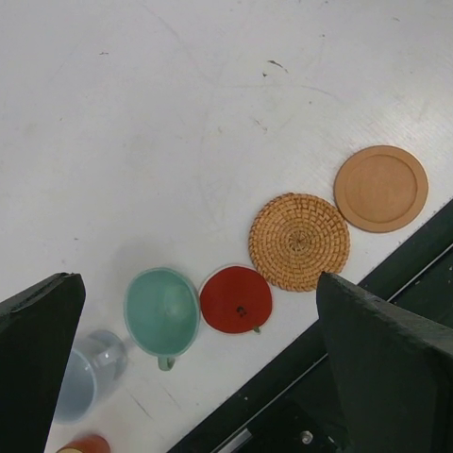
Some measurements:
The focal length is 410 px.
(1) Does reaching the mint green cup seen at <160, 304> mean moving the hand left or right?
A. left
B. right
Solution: A. left
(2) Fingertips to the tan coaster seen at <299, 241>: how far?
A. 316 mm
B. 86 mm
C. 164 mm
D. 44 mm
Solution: A. 316 mm
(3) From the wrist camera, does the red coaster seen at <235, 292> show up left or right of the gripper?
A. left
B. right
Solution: B. right
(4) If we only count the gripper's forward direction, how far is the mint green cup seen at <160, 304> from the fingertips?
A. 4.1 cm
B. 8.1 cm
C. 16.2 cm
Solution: C. 16.2 cm
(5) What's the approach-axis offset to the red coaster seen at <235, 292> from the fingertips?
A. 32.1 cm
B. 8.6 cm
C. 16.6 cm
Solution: C. 16.6 cm
